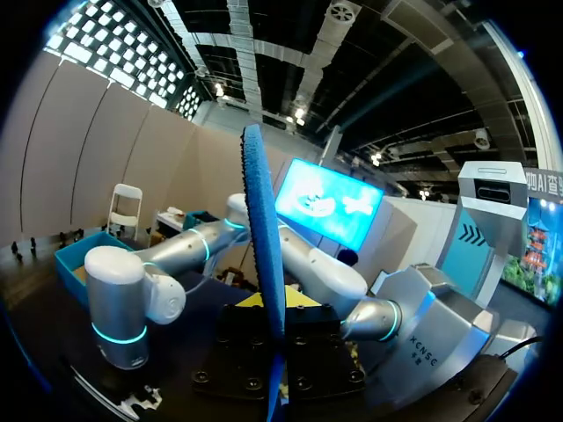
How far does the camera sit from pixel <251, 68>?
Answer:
The distance from the camera to pixel <251, 68> is 168.5 inches.
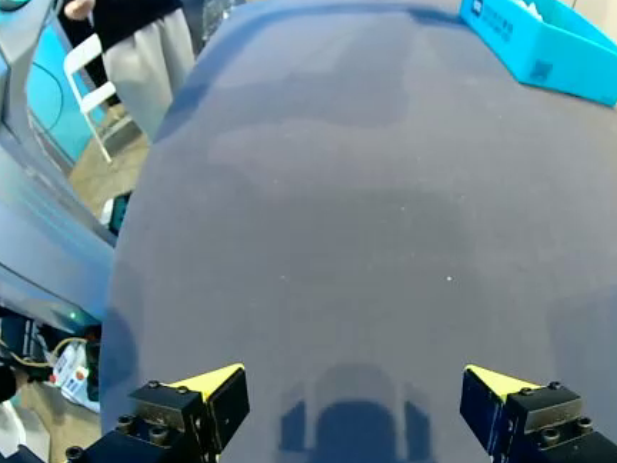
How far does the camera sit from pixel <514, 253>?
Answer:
The distance from the camera to pixel <514, 253> is 10.2 inches.
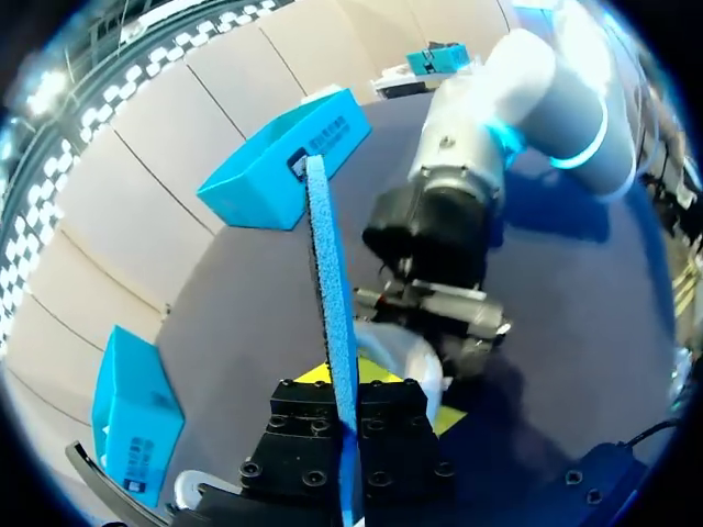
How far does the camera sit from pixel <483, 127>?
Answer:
The distance from the camera to pixel <483, 127> is 6.2 inches.
